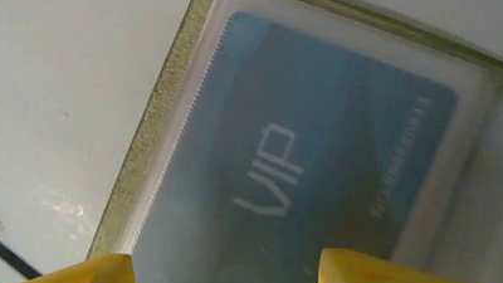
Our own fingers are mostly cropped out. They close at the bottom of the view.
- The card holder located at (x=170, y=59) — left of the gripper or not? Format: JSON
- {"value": true}
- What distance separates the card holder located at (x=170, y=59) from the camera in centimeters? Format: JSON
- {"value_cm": 12.8}
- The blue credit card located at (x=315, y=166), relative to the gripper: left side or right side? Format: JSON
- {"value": "right"}
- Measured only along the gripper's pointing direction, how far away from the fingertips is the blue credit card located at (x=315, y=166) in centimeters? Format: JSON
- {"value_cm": 2.3}
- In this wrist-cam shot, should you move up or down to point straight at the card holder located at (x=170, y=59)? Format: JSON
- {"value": "up"}
